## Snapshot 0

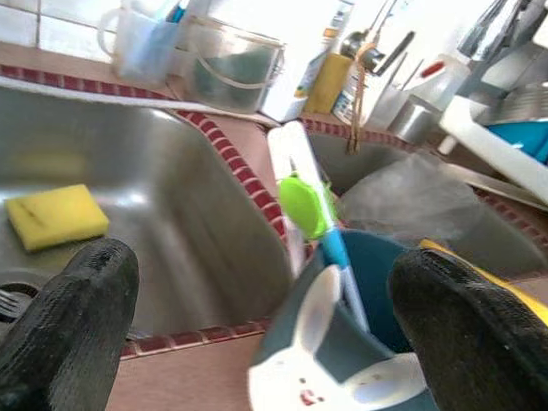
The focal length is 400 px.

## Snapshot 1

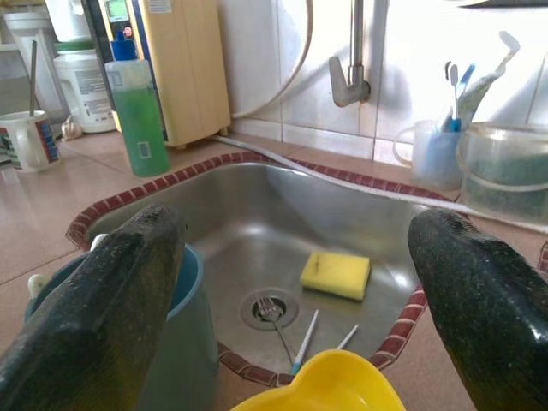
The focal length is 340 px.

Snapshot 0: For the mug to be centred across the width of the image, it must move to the right.
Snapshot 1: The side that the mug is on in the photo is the left.
